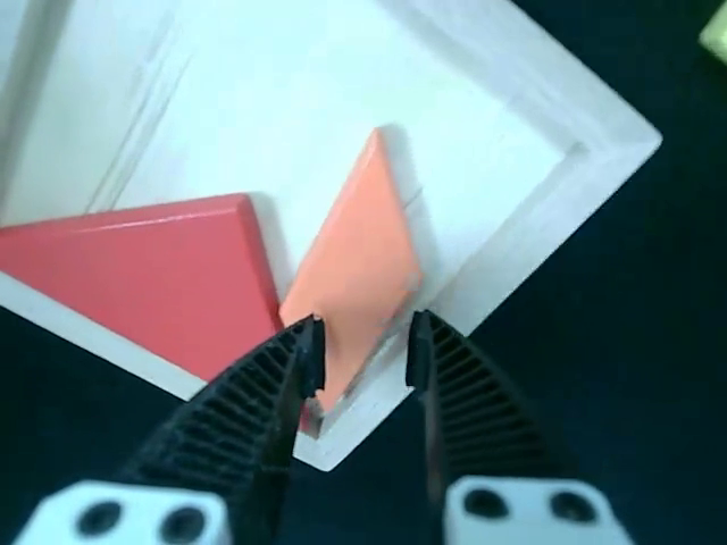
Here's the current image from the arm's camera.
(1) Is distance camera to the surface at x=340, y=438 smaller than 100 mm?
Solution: no
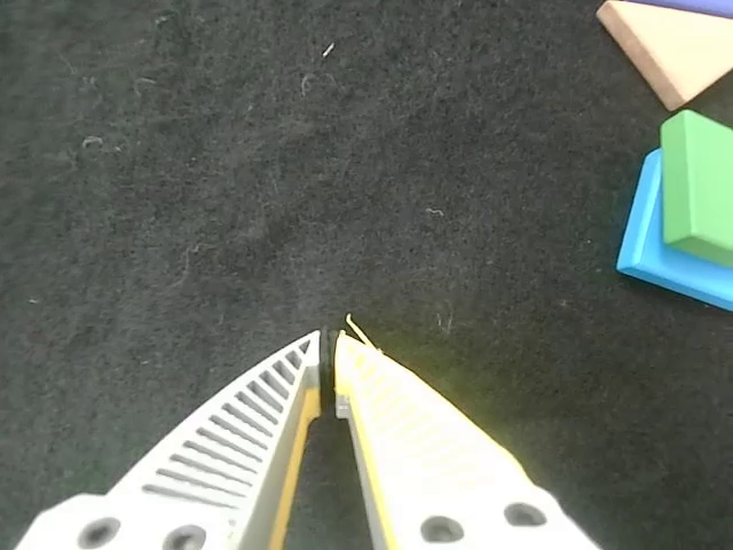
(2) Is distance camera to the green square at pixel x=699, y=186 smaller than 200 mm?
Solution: yes
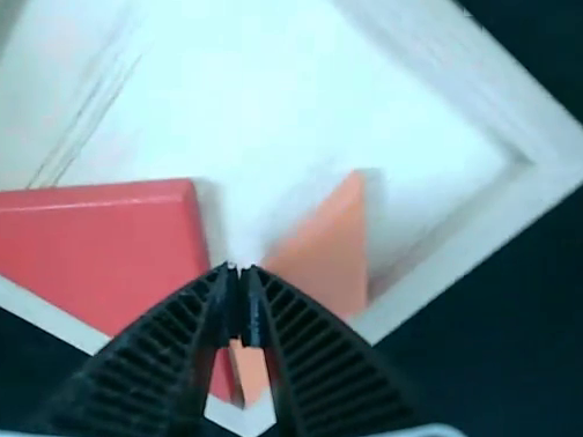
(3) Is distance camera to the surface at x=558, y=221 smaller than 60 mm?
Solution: no
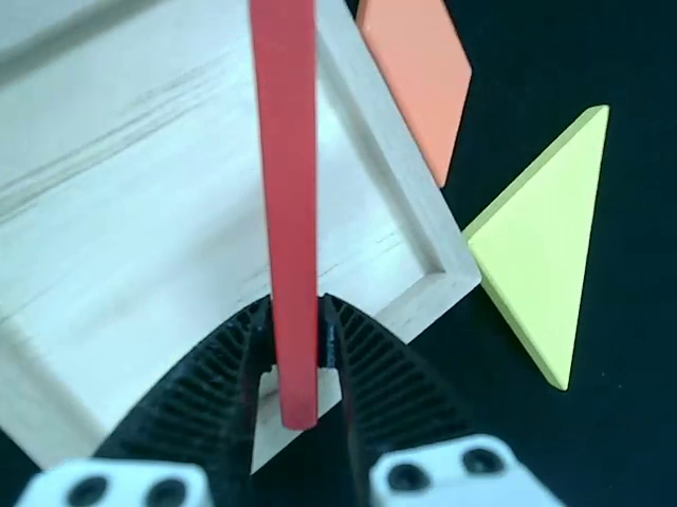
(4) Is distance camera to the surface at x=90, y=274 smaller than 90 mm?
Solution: no
